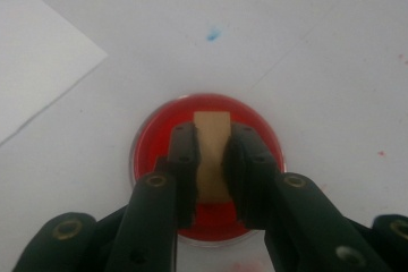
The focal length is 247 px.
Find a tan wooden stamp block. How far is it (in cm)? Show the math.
Pixel: (212, 153)
Endpoints: (211, 111), (213, 203)
Apparent size = √((213 - 211)² + (203 - 111)²) = 92 px
Actual size ≈ 3.7 cm
Depth = focal length × actual size / apparent size = 247 × 3.7 / 92 = 9.9 cm
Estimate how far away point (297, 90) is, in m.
0.16
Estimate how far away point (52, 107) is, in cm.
14.4
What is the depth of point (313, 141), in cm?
14.8
